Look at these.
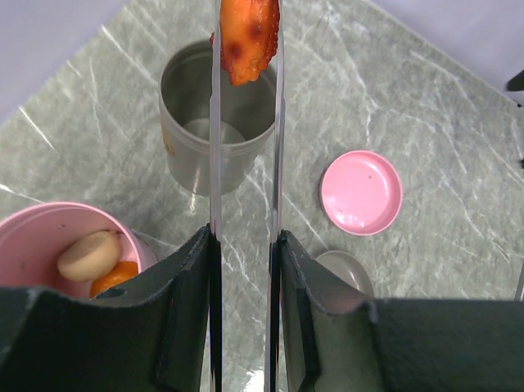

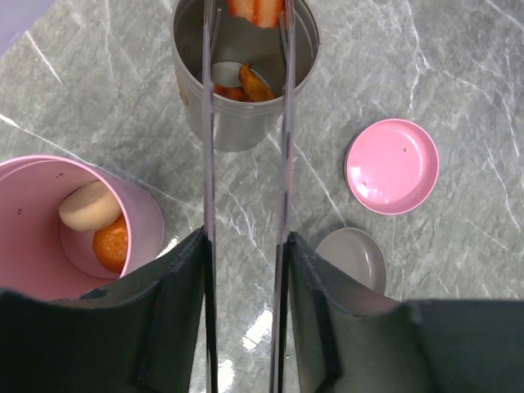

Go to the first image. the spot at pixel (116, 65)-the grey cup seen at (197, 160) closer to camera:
The grey cup seen at (197, 160)
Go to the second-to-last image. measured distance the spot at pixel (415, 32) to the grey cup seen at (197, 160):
50.1 centimeters
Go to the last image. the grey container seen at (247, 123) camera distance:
24.8 centimeters
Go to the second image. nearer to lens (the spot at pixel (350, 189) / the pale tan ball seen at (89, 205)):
The pale tan ball seen at (89, 205)
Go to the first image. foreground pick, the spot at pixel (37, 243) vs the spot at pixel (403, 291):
The spot at pixel (37, 243)
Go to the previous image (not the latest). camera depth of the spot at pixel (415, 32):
56.1 centimeters
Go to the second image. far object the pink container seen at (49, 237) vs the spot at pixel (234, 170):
The spot at pixel (234, 170)
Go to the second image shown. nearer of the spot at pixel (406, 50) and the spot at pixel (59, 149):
The spot at pixel (59, 149)
